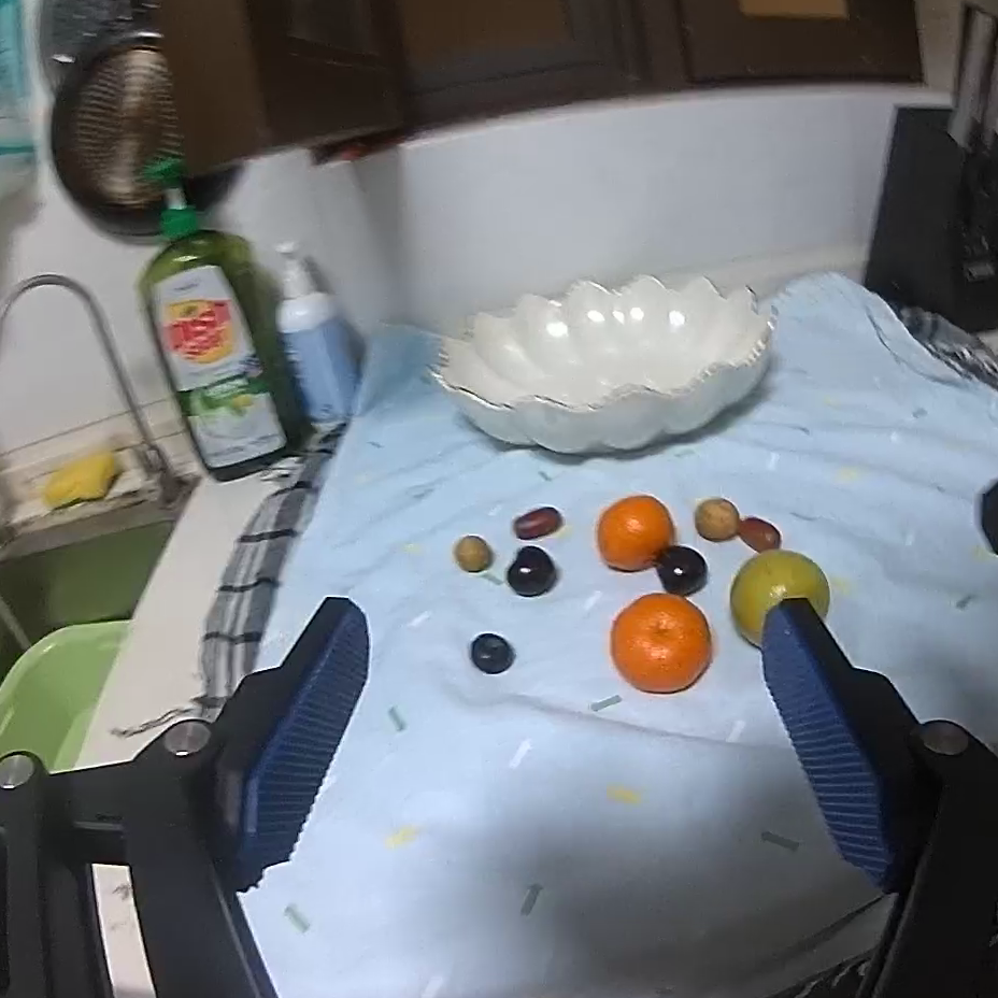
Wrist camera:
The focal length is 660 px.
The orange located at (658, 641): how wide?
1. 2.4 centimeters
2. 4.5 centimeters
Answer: 2
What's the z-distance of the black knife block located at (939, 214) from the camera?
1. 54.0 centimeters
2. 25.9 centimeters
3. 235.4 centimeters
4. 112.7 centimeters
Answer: 1
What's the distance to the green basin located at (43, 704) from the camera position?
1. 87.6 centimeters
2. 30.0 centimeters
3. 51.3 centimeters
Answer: 3
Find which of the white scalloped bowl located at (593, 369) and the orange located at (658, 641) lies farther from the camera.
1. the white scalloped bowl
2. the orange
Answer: 1
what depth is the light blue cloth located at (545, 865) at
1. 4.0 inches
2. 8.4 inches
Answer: 2
